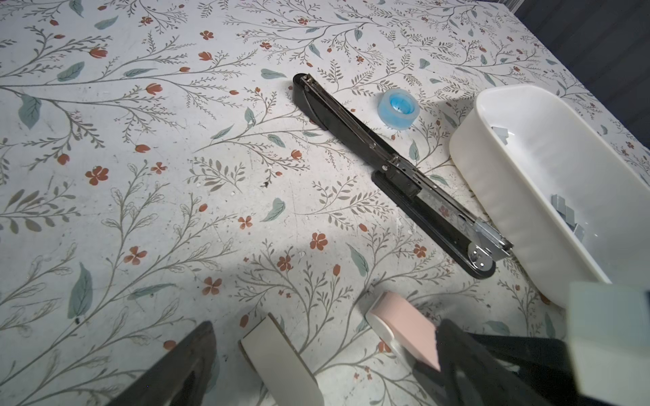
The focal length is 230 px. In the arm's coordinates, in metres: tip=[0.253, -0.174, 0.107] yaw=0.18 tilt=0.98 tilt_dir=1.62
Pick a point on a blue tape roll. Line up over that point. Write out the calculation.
Blue tape roll: at (398, 107)
Spot straight below the gripper: (298, 336)
Error right in the image ≈ 0.122 m
Error up in the image ≈ 0.254 m
Image right, in the arm's axes = (cos(yaw), sin(yaw)) = (cos(0.18), sin(0.18)) = (0.984, 0.179)
Image up, in the arm's axes = (-sin(yaw), cos(yaw)) = (-0.179, 0.984)
Move = error right × image right + error up × image up = 0.122 × (0.984, 0.179) + 0.254 × (-0.179, 0.984) = (0.075, 0.272) m
Target = tip + move = (0.253, -0.174) + (0.075, 0.272) = (0.328, 0.098) m
Length of the move = √(0.075² + 0.272²) = 0.282 m
Lined up to begin with (within 0.02 m)? 0.282 ≥ 0.02, so no
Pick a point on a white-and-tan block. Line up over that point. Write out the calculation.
White-and-tan block: at (278, 359)
Spot straight below the gripper: (298, 336)
Error right in the image ≈ -0.015 m
Error up in the image ≈ -0.011 m
Image right, in the arm's axes = (cos(yaw), sin(yaw)) = (cos(0.18), sin(0.18)) = (0.984, 0.179)
Image up, in the arm's axes = (-sin(yaw), cos(yaw)) = (-0.179, 0.984)
Move = error right × image right + error up × image up = -0.015 × (0.984, 0.179) + (-0.011) × (-0.179, 0.984) = (-0.013, -0.014) m
Target = tip + move = (0.253, -0.174) + (-0.013, -0.014) = (0.240, -0.188) m
Length of the move = √((-0.013)² + (-0.014)²) = 0.019 m
Lined up to begin with (within 0.02 m)? 0.019 < 0.02, so yes
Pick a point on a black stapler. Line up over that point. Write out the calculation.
Black stapler: at (387, 165)
Spot straight below the gripper: (298, 336)
Error right in the image ≈ 0.081 m
Error up in the image ≈ 0.146 m
Image right, in the arm's axes = (cos(yaw), sin(yaw)) = (cos(0.18), sin(0.18)) = (0.984, 0.179)
Image up, in the arm's axes = (-sin(yaw), cos(yaw)) = (-0.179, 0.984)
Move = error right × image right + error up × image up = 0.081 × (0.984, 0.179) + 0.146 × (-0.179, 0.984) = (0.054, 0.158) m
Target = tip + move = (0.253, -0.174) + (0.054, 0.158) = (0.307, -0.016) m
Length of the move = √(0.054² + 0.158²) = 0.167 m
Lined up to begin with (within 0.02 m)? 0.167 ≥ 0.02, so no
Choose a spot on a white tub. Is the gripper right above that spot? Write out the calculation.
White tub: at (493, 183)
Spot straight below the gripper: (298, 336)
Error right in the image ≈ 0.199 m
Error up in the image ≈ 0.134 m
Image right, in the arm's axes = (cos(yaw), sin(yaw)) = (cos(0.18), sin(0.18)) = (0.984, 0.179)
Image up, in the arm's axes = (-sin(yaw), cos(yaw)) = (-0.179, 0.984)
Move = error right × image right + error up × image up = 0.199 × (0.984, 0.179) + 0.134 × (-0.179, 0.984) = (0.172, 0.167) m
Target = tip + move = (0.253, -0.174) + (0.172, 0.167) = (0.425, -0.007) m
Length of the move = √(0.172² + 0.167²) = 0.240 m
Lined up (within 0.02 m)? 0.240 ≥ 0.02, so no
